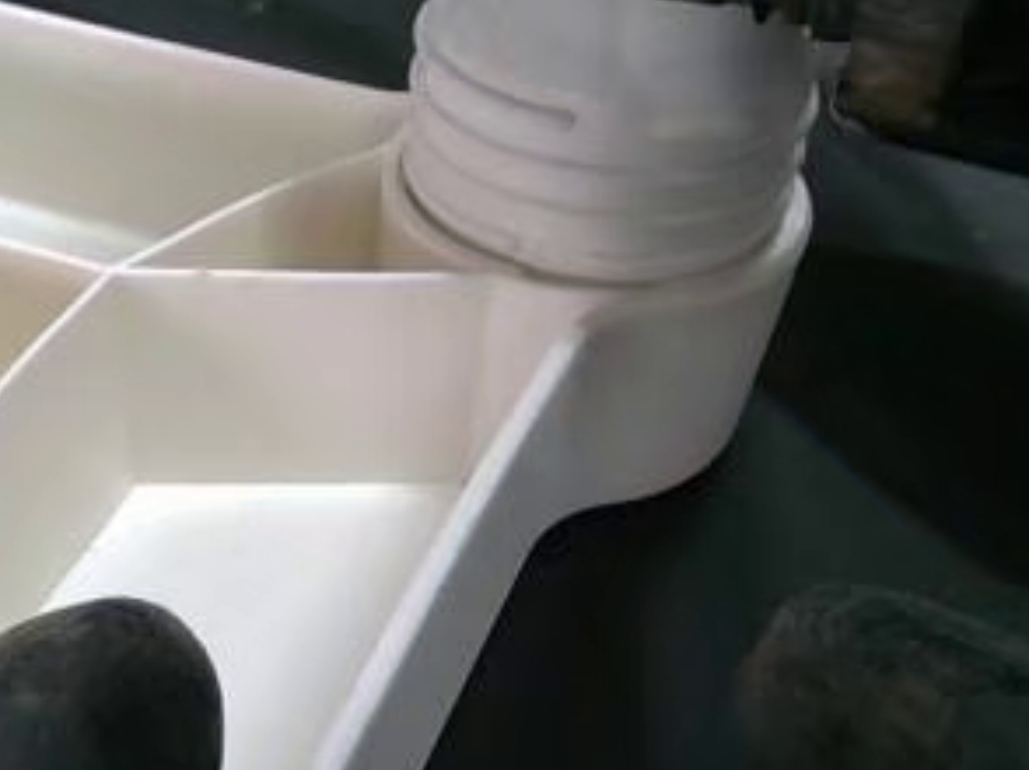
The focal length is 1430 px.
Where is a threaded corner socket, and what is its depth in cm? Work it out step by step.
Pixel: (610, 204)
Opposite edges: (411, 111), (800, 163)
Span in pixels = √((800 − 411)² + (163 − 111)²) = 392 px
Physical span ≈ 3.8 cm
Distance = focal length × physical span / span in pixels = 1430 × 3.8 / 392 = 13.9 cm
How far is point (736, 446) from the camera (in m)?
0.172
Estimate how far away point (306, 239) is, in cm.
15.1
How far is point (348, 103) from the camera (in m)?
0.161
